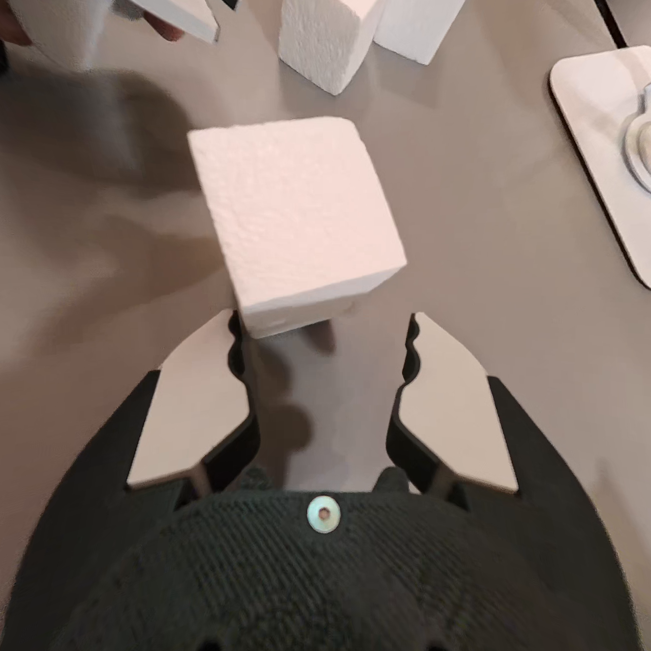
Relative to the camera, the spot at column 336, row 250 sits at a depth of 7.5 centimetres.
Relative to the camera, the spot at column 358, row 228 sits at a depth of 7.7 centimetres.
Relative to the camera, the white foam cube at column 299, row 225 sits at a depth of 7.3 centimetres.
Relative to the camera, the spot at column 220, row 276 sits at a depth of 16.3 centimetres.
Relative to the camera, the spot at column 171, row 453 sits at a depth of 6.4 centimetres.
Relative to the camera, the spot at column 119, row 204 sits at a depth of 15.6 centimetres.
